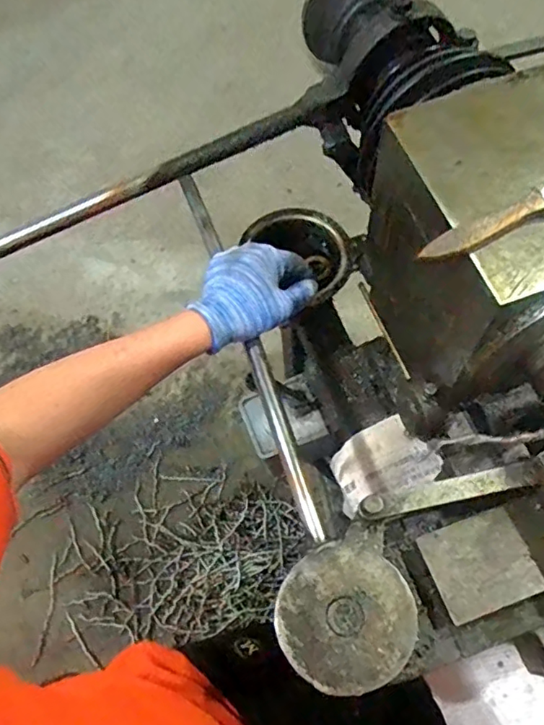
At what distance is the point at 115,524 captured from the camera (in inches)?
51.01

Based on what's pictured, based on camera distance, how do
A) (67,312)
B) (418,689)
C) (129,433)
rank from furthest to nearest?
(67,312) → (129,433) → (418,689)

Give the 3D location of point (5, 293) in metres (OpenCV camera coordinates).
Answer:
(-0.702, -0.175, 1.485)

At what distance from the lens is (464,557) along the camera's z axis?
40.2 cm

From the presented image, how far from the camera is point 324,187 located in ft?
6.165

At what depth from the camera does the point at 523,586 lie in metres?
0.391

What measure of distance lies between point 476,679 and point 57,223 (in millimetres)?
577

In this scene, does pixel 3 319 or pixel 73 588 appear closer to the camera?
pixel 73 588

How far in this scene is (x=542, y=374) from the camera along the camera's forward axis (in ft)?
1.282

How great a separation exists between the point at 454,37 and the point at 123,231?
3.961 feet

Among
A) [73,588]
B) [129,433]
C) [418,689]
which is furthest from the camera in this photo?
[129,433]

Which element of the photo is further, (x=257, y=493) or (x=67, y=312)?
(x=67, y=312)

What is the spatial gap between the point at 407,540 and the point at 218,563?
88.0cm

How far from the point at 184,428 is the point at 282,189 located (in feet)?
2.821

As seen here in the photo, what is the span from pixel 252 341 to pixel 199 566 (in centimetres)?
89.0

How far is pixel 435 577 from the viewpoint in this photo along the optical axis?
1.310 feet

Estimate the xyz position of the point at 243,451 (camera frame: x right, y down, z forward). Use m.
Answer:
(-0.072, 0.227, 1.365)

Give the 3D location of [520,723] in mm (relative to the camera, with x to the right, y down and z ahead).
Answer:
(223, 323, 461)

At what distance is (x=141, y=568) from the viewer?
1250 mm

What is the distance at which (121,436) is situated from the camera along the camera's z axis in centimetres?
140.6

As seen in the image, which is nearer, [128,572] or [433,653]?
[433,653]

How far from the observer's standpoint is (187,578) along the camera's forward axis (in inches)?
48.32

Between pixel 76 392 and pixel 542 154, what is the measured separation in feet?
1.231
